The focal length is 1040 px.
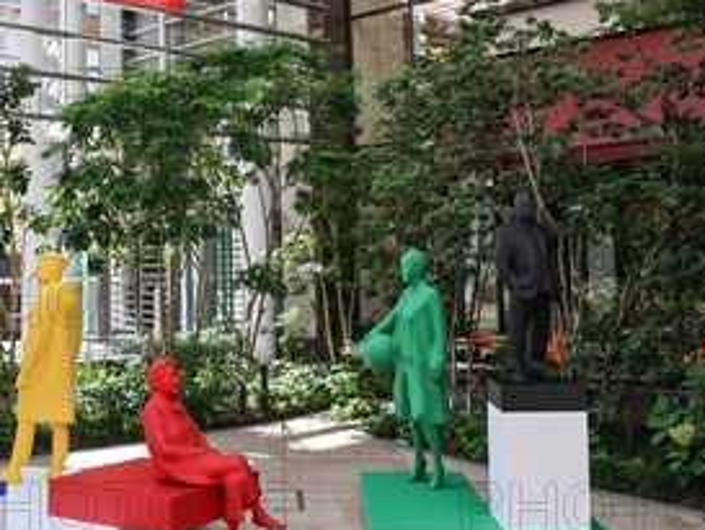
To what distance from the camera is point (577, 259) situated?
1155 centimetres

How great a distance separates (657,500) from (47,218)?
6.92 meters

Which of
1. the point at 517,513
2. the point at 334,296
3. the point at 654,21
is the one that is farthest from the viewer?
the point at 334,296

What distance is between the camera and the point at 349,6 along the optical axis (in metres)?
19.0

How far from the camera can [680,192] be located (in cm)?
993

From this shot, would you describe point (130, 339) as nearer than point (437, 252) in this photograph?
No

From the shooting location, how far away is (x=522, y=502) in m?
7.34

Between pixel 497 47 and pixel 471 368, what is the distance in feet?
12.4

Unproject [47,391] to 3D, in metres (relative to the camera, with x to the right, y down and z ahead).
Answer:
(-2.47, 1.04, 8.33)

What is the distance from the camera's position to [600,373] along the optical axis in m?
11.0

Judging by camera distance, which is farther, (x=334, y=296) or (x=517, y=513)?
(x=334, y=296)

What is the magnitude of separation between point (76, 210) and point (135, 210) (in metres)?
0.71

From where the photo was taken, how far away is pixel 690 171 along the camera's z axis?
32.3 ft

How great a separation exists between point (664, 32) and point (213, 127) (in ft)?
17.8

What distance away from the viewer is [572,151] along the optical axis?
1238 cm

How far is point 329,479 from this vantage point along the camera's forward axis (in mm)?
10173

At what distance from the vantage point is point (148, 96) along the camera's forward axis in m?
11.4

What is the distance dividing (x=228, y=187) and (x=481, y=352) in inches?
175

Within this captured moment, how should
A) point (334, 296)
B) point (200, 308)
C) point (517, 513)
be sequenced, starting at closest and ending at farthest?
point (517, 513) < point (200, 308) < point (334, 296)

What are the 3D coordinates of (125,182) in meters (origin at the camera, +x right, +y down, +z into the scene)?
(-2.61, -0.94, 11.74)

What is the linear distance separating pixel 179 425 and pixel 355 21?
13.0m

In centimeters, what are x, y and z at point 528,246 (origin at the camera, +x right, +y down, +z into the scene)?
(124, -14, 775)

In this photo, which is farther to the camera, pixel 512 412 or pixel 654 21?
pixel 654 21
